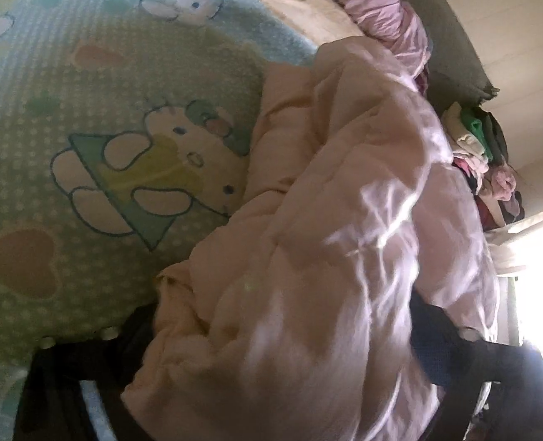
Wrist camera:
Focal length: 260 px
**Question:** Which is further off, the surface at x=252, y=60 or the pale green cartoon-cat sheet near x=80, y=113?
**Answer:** surface at x=252, y=60

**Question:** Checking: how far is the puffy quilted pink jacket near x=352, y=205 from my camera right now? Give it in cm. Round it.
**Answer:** 7

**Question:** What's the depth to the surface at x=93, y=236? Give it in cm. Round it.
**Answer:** 8

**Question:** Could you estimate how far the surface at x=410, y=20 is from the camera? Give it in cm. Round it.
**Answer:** 70

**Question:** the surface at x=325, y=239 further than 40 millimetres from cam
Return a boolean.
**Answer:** true

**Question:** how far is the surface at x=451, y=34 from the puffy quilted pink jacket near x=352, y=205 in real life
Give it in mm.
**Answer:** 1922

